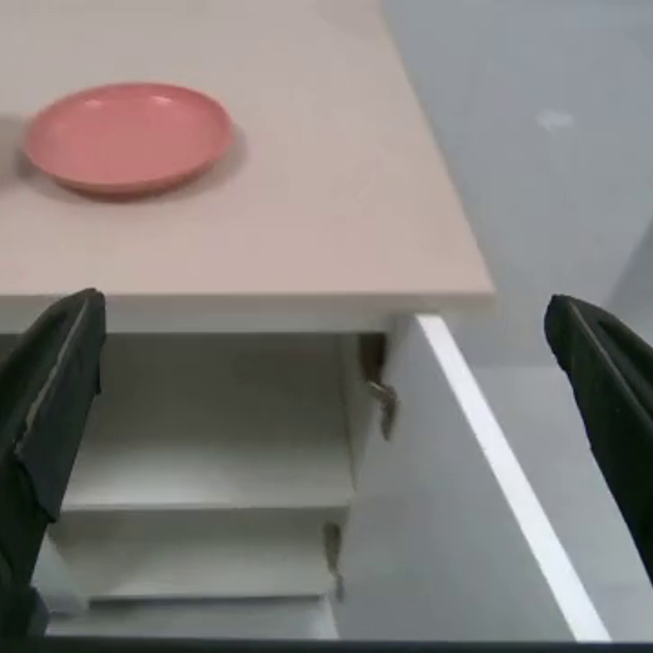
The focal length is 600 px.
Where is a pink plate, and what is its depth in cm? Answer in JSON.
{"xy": [126, 138], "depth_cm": 55.1}
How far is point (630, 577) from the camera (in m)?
1.071
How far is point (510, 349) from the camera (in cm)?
141.6
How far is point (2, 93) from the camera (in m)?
0.599
